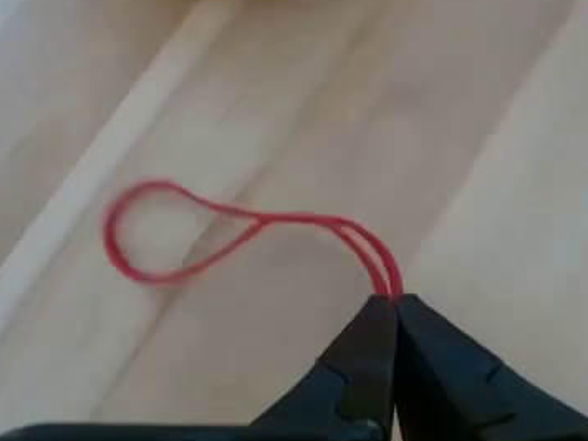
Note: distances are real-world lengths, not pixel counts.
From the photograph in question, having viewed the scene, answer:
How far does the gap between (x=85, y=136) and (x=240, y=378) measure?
82 mm

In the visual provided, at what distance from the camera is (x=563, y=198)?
0.137 metres

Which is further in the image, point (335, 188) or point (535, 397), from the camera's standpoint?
point (335, 188)

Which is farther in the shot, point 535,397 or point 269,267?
point 269,267

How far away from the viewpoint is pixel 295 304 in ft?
0.467

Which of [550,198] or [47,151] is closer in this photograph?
[550,198]

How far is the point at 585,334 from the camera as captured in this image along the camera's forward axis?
130mm

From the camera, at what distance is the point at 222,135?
0.505 ft

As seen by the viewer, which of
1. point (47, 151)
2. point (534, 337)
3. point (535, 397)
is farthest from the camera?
point (47, 151)

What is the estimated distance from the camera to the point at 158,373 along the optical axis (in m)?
0.145

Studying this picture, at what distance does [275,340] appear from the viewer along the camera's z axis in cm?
14.1

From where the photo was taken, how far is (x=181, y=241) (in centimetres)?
15.0

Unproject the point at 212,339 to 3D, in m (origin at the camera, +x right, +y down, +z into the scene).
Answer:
(-0.021, 0.031, 0.144)

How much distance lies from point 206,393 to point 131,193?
5.9 cm

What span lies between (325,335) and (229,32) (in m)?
0.091

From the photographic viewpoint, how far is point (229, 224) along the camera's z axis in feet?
0.488

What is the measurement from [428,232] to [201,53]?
0.273 ft

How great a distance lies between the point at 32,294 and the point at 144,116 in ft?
0.190

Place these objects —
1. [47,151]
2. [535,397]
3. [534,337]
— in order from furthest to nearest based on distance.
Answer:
[47,151], [534,337], [535,397]

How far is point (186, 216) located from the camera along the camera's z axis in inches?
5.95

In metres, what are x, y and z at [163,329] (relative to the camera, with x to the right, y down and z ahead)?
(-0.034, 0.029, 0.146)

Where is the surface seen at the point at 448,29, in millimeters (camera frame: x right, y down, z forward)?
(44, -55, 150)

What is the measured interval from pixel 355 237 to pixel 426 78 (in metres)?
0.049
